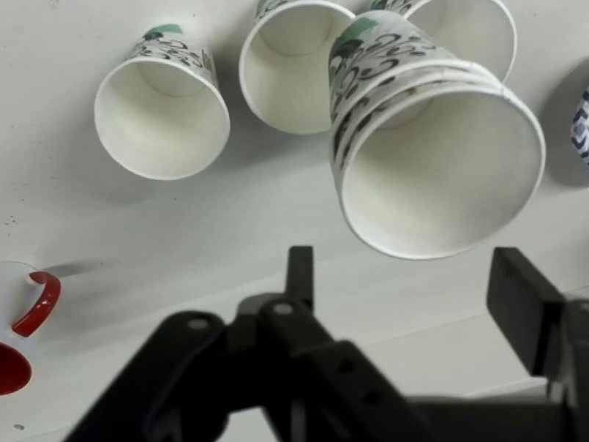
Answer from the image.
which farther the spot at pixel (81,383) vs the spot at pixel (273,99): spot at pixel (81,383)
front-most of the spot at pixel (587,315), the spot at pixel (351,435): spot at pixel (351,435)
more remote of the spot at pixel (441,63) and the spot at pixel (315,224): spot at pixel (315,224)
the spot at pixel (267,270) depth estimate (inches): 23
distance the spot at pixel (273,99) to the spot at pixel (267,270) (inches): 10
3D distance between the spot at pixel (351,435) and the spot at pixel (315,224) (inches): 19
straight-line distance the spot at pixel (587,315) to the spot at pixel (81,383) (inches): 27
